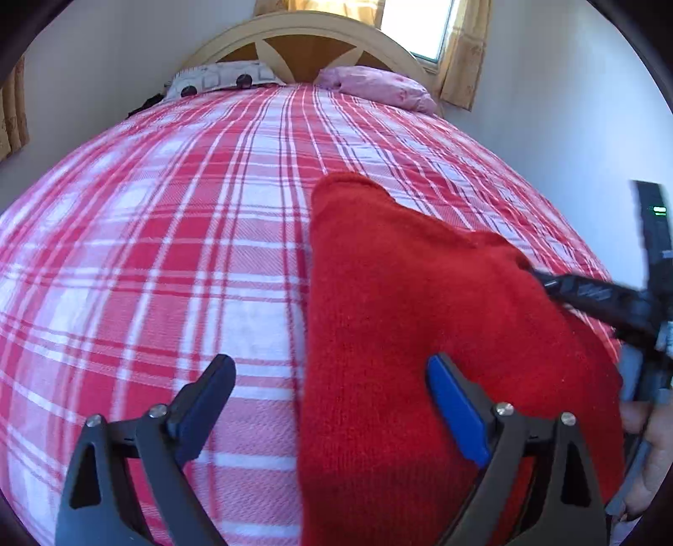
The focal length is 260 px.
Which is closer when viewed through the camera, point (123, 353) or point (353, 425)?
point (353, 425)

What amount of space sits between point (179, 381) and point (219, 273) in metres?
0.080

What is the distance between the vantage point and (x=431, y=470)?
0.251 ft

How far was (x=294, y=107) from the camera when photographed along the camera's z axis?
594mm

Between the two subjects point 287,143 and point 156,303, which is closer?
point 156,303

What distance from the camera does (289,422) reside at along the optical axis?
113mm

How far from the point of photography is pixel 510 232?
310mm

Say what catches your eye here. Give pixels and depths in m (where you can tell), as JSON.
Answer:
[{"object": "pink pillow", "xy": [378, 85], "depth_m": 0.881}, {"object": "red knitted garment", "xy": [420, 336], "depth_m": 0.119}, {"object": "wooden headboard", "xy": [303, 42]}, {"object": "curtained window", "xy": [420, 25]}, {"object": "patterned pillow", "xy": [219, 77]}]

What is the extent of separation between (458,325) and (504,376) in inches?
1.58

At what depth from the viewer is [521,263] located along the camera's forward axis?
19.4 centimetres

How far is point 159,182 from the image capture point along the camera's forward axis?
0.238 metres

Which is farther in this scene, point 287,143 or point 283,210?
point 287,143

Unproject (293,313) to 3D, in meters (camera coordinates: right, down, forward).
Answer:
(-0.021, 0.016, 0.156)

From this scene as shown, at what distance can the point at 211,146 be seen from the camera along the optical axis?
32.3 cm

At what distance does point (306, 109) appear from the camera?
1.963 feet

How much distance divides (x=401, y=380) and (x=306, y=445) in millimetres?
49

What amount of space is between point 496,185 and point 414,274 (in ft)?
1.674

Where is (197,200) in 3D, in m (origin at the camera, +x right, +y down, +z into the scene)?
(-0.129, -0.085, 0.220)
